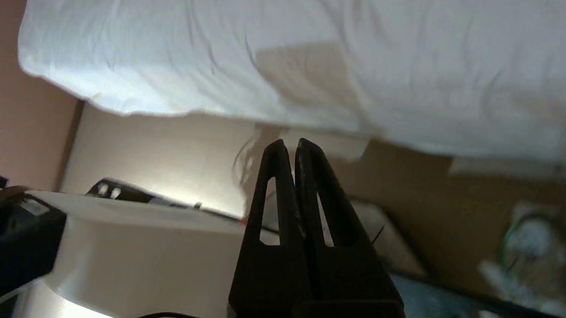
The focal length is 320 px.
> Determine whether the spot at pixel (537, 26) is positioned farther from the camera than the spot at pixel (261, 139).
Nope
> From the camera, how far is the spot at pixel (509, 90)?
29.2 cm
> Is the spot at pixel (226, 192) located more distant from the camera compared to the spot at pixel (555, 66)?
Yep
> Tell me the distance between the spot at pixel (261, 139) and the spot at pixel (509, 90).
89.0 cm
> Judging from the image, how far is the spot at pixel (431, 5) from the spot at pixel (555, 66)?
11.5 cm
